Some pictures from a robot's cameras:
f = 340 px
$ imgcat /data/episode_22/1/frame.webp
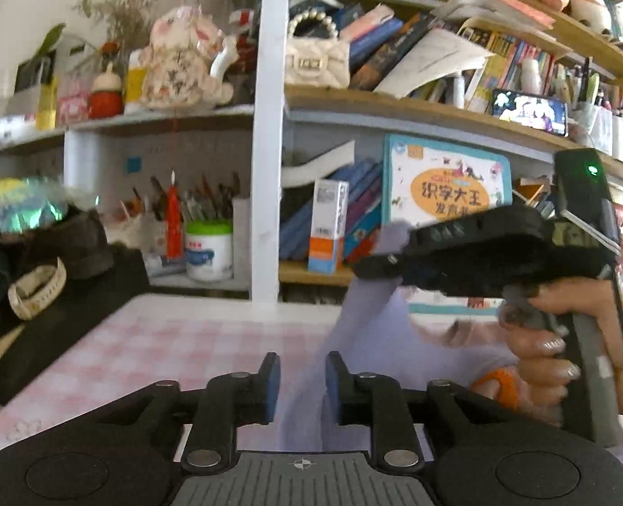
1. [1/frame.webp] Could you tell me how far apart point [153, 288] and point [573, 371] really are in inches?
Just about 23.1 inches.
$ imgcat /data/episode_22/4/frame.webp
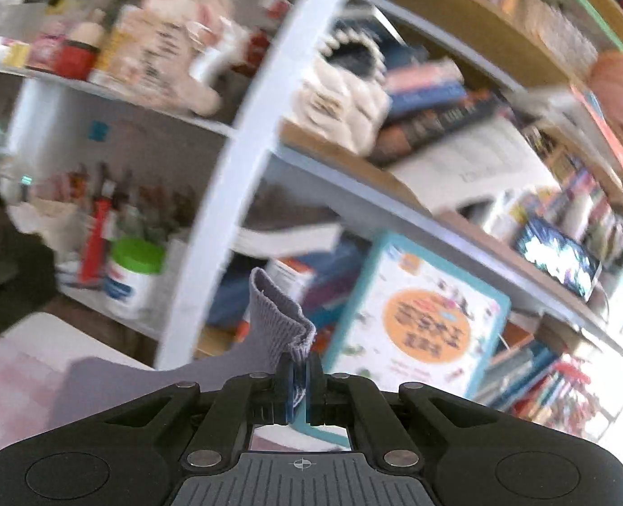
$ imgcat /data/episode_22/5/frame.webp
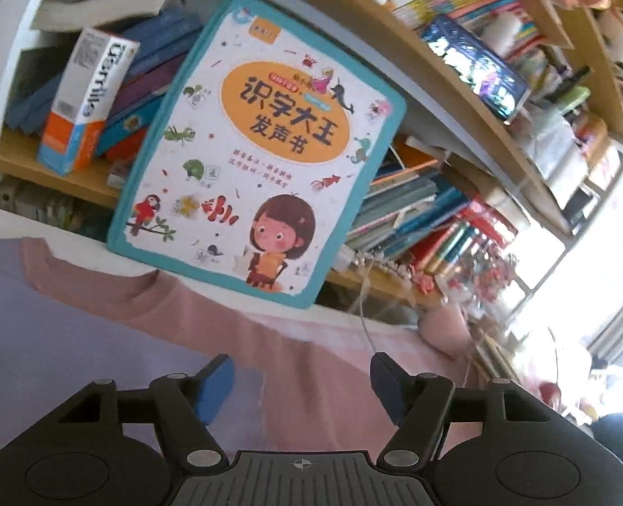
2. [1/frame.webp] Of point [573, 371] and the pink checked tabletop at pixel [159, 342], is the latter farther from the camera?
Yes
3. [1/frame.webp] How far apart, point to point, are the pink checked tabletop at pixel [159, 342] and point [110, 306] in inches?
roughly 4.7 inches
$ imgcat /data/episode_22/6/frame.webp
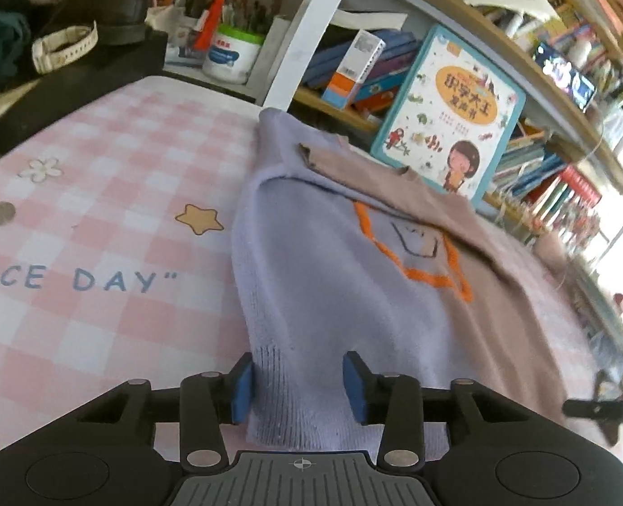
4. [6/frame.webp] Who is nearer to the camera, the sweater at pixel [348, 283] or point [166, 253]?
Should be point [166, 253].
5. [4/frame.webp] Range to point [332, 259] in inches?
Around 17.8 inches.
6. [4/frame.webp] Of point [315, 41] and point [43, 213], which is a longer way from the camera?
Point [43, 213].
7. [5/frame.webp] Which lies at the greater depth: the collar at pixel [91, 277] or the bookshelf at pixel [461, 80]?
The bookshelf sits farther back.
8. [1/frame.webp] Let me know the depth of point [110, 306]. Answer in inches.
Close to 16.1 inches.
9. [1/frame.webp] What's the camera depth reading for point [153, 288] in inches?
Somewhere near 21.3 inches.
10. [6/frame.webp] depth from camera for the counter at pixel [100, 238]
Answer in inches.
The counter at pixel [100, 238] sits about 7.0 inches away.
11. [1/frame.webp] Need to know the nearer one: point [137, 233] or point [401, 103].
Point [401, 103] sits closer.
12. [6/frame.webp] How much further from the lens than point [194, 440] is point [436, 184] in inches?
Point [436, 184] is 20.0 inches farther back.
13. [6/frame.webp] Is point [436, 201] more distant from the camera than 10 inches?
Yes
